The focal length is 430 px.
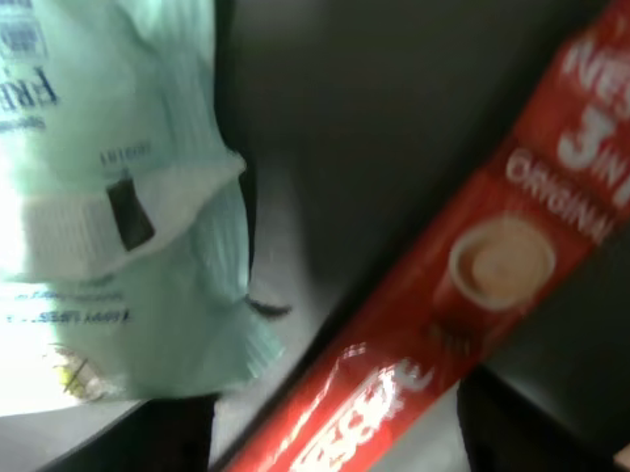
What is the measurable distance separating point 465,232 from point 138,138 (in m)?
0.051

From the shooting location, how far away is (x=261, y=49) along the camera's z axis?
0.065 m

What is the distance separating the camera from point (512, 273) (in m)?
0.069

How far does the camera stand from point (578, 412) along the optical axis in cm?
9.0

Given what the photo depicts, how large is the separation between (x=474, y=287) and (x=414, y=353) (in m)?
0.016

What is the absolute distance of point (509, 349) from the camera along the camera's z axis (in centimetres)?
8.4

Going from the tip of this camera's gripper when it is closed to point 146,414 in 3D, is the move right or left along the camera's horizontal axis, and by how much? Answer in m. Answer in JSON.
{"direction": "left", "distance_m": 0.030}

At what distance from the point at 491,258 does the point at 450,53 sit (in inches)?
1.31

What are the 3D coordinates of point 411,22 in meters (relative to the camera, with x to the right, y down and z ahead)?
(0.014, -0.032, 0.063)

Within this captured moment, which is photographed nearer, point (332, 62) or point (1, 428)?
point (332, 62)

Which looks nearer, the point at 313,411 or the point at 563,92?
the point at 563,92

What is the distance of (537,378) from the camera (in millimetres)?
86

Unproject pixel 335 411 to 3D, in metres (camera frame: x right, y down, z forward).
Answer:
(0.004, 0.034, 0.082)

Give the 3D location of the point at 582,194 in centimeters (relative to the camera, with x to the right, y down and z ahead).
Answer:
(4.1, -0.6, 6.4)

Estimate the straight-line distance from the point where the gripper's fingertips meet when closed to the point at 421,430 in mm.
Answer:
25

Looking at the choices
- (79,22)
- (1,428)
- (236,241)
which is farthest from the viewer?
(1,428)

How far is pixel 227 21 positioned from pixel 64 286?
0.148 ft

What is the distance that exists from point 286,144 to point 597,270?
6.1cm

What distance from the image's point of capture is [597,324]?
8.0 centimetres

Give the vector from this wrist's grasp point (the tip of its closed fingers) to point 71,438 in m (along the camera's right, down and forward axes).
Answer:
(-0.060, 0.013, 0.006)

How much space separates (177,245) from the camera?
0.218 feet

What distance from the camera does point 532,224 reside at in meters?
0.066

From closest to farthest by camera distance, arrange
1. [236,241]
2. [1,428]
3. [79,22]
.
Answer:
[79,22], [236,241], [1,428]

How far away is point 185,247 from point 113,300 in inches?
0.51

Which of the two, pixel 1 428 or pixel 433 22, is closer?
pixel 433 22

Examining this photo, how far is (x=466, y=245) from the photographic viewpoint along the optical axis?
69 millimetres
